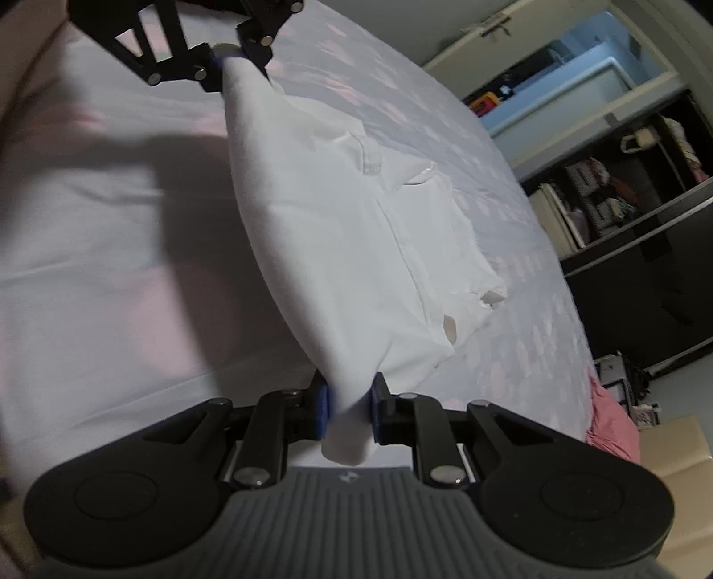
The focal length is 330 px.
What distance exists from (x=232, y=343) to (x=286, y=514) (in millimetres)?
166

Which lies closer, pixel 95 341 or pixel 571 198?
pixel 95 341

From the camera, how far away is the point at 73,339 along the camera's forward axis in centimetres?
13.1

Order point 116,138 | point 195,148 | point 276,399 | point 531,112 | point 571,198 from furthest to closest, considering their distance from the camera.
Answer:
1. point 531,112
2. point 571,198
3. point 195,148
4. point 116,138
5. point 276,399

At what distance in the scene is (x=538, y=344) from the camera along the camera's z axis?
0.658m

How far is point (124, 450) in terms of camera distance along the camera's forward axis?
0.177 ft

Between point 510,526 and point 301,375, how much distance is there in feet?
0.634

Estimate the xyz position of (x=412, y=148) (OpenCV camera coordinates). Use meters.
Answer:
(0.108, -0.266, 0.540)

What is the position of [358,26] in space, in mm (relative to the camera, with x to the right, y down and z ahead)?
(23, -852, 782)

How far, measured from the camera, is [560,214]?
2176 millimetres

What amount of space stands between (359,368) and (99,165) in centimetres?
21.4

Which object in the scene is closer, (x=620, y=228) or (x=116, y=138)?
(x=116, y=138)

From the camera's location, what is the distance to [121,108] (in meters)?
0.188

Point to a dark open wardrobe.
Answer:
(632,200)

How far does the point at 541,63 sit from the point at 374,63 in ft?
13.187

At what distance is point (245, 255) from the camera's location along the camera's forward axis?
0.750 ft

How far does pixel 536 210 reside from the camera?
231.7cm

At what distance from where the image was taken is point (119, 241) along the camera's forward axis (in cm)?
16.4
